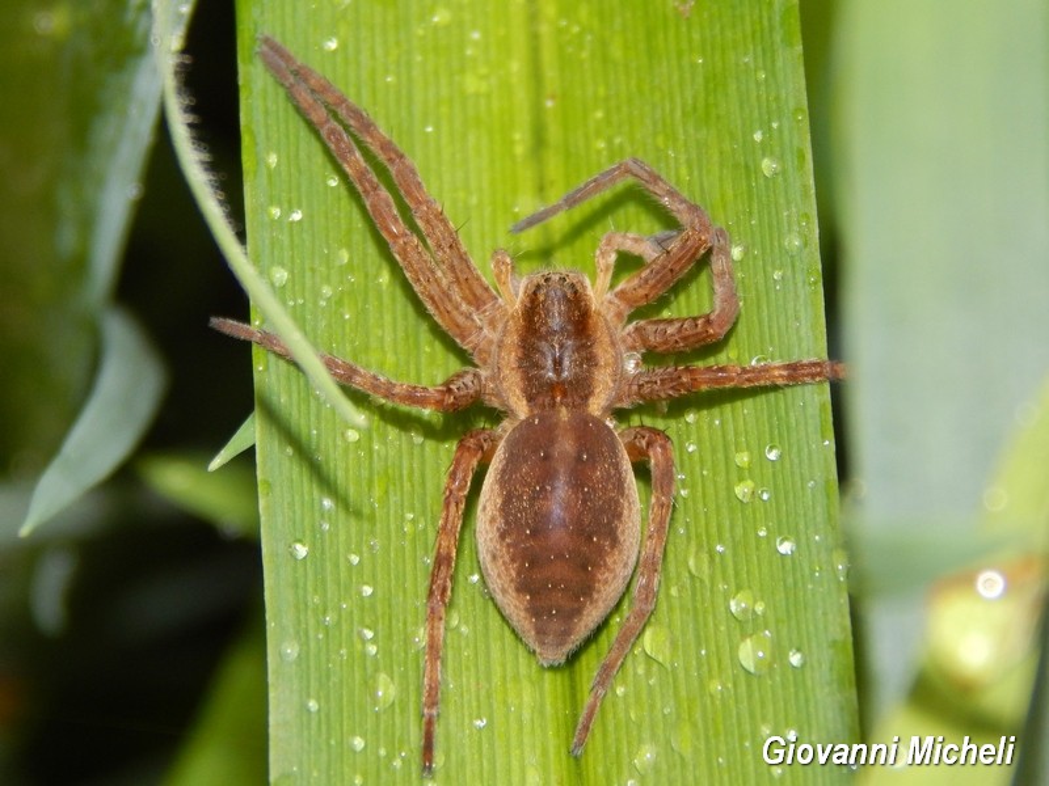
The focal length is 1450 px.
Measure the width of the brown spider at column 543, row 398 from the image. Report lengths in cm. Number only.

2.4

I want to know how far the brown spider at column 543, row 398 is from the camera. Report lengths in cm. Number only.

6.0

